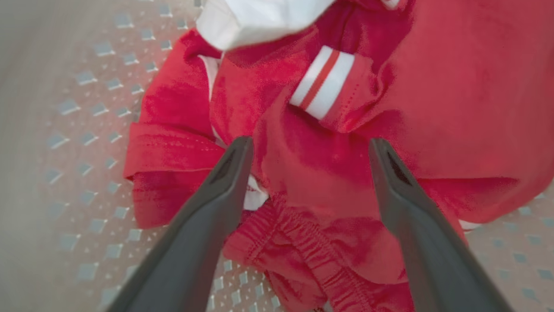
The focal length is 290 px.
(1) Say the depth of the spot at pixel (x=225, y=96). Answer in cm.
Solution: 13.7 cm
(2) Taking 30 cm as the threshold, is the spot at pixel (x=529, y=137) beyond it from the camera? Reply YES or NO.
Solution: NO
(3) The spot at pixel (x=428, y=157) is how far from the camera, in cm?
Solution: 13.4 cm
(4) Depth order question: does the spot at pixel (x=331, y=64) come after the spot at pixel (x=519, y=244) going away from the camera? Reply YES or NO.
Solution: NO
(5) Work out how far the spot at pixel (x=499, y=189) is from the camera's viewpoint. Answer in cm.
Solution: 14.7 cm
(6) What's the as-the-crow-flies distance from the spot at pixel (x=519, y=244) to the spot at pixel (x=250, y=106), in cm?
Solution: 16.6 cm
